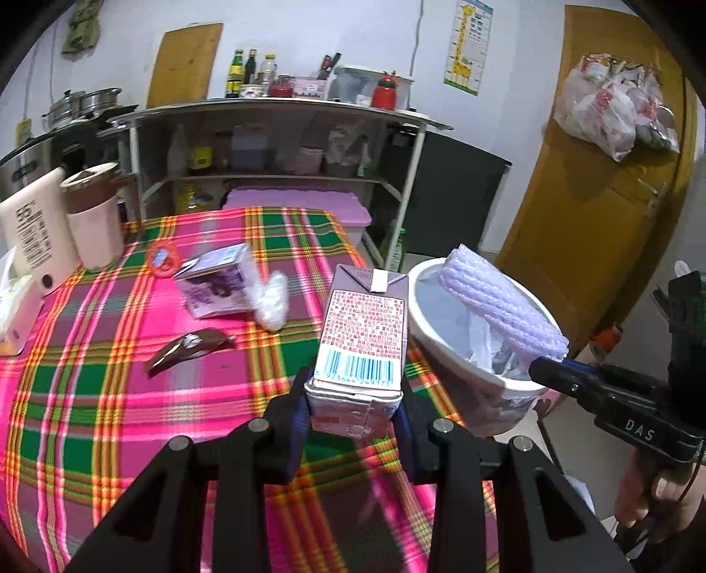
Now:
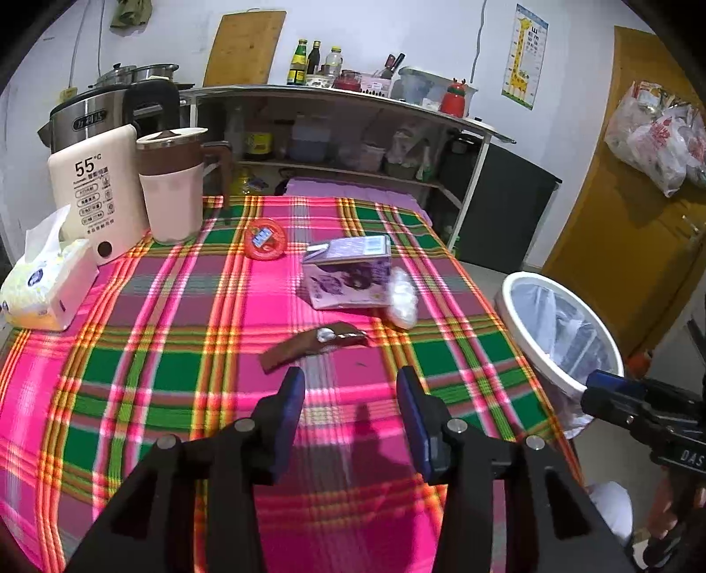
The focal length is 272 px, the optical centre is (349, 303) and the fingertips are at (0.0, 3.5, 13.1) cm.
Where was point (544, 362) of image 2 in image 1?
[443, 353]
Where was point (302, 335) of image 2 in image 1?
[173, 343]
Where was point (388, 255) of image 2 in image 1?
[237, 262]
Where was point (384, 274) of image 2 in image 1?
[237, 280]
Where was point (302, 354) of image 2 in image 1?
[176, 360]
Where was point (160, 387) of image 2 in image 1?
[79, 392]
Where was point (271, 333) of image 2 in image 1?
[158, 342]
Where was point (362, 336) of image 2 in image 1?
[226, 340]
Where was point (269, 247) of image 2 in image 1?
[167, 265]
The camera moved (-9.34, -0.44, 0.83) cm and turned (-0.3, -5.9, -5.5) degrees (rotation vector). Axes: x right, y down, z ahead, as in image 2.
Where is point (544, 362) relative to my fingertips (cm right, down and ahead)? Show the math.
Same point in image 1: (443, 353)
Lens distortion: too large to triangulate
Estimated depth ~ 22.5 cm
Right of the camera ~ 20.3 cm
Down from the camera ~ 6.2 cm
Offset = (right, down, depth) - fingertips = (20.3, 6.2, 22.5) - (0.0, 3.5, 13.1) = (20.3, 2.7, 9.4) cm
Between the fingers? no
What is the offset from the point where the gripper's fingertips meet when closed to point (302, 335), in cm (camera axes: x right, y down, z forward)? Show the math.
Same point in image 1: (173, 343)
Lens distortion: too large to triangulate
Estimated depth ~ 19.6 cm
Right of the camera = (x - centre x) * depth / focal length = (302 - 349) * 19.6 / 272 = -3.4 cm
Down from the camera = (y - centre y) * depth / focal length = (335 - 303) * 19.6 / 272 = 2.3 cm
Offset = (right, down, depth) - fingertips = (-3.4, 2.3, 19.6) - (0.0, 3.5, 13.1) = (-3.4, -1.2, 6.5) cm
Between the fingers? no
